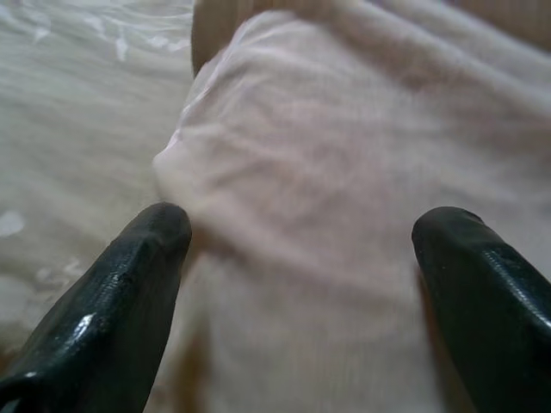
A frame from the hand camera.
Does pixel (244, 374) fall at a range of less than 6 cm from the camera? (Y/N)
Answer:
N
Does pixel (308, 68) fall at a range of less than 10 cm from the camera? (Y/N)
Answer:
N
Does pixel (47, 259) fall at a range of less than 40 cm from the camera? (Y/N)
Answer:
Y
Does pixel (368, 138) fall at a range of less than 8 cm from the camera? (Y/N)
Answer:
N
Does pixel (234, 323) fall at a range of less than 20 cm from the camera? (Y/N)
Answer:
Y
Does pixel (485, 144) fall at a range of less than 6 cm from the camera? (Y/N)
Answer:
N
